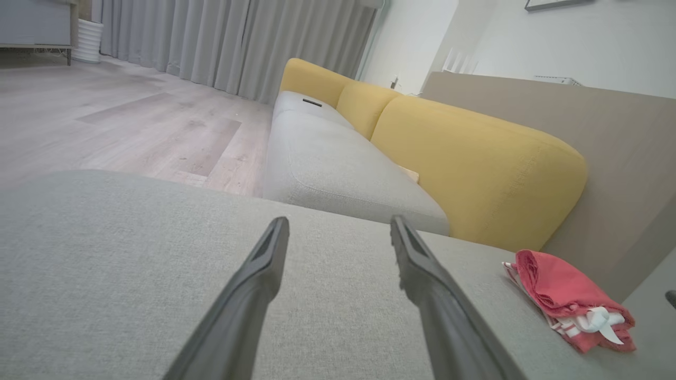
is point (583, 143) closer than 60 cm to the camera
no

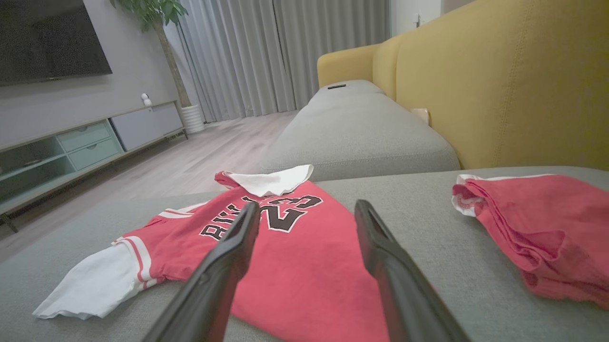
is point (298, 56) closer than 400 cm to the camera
yes

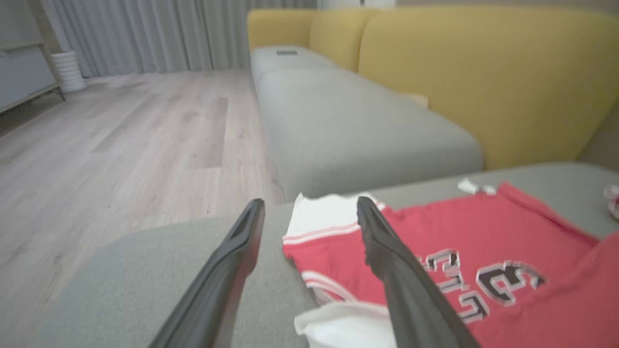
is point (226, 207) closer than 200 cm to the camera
yes

